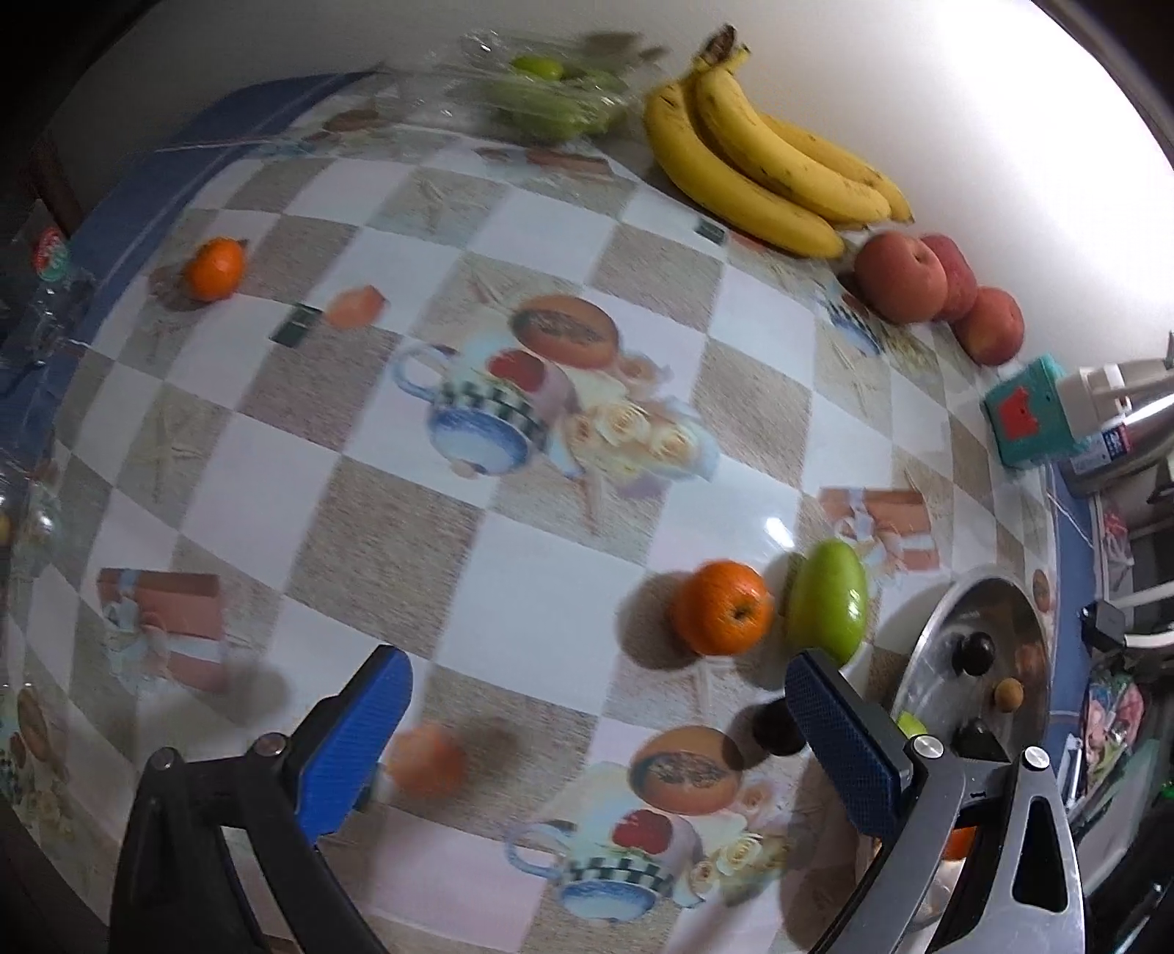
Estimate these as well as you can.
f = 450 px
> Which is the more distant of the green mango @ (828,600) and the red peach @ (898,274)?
the red peach
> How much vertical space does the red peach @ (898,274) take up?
~5.3 cm
